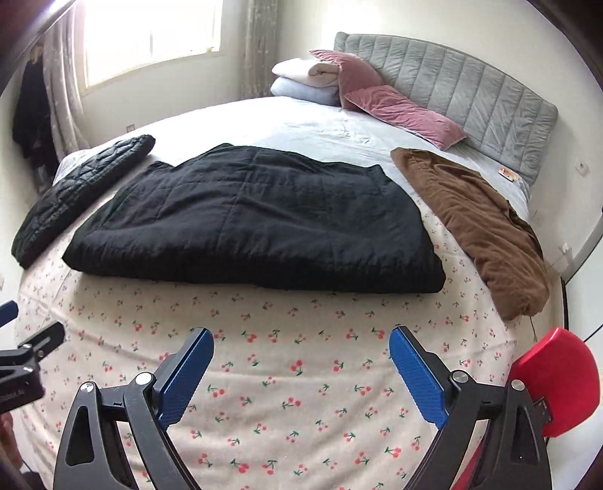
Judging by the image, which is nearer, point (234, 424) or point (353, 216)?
point (234, 424)

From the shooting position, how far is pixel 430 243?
31.1 centimetres

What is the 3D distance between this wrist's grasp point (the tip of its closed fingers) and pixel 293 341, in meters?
0.142

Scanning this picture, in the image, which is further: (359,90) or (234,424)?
(359,90)

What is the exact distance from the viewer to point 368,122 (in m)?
1.019

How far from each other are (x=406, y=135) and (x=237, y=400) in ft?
4.006

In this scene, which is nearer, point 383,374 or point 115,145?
point 383,374

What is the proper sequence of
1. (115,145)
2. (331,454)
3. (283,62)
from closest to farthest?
(331,454)
(115,145)
(283,62)

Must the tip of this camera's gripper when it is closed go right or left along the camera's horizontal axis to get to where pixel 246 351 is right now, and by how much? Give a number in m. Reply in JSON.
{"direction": "left", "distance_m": 0.061}

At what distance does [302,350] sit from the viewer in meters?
0.254

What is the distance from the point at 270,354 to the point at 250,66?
2563 mm

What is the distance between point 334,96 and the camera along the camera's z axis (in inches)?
45.84

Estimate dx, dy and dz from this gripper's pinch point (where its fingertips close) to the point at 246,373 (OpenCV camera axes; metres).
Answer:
(-0.059, 0.081, 0.101)

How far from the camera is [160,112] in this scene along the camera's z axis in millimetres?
1569

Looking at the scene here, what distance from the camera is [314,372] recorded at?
0.237 m

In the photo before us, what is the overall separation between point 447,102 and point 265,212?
1.534 meters

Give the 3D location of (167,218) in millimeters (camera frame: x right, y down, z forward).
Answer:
(-189, -65, 296)

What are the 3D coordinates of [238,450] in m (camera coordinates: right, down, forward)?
(-0.059, 0.179, 0.169)

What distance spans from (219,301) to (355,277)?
17.2 centimetres

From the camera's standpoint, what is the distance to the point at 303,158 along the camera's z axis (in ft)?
1.608

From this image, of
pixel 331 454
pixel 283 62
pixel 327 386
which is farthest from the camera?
pixel 283 62

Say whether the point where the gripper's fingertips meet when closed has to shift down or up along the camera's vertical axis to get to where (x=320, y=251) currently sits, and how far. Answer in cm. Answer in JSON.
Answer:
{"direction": "up", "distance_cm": 5.1}

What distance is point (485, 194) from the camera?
529mm

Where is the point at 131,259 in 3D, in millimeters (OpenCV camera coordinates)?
(-232, -6, 264)

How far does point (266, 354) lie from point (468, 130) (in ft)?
5.269

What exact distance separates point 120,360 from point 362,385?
0.956ft

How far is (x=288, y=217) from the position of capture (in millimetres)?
312
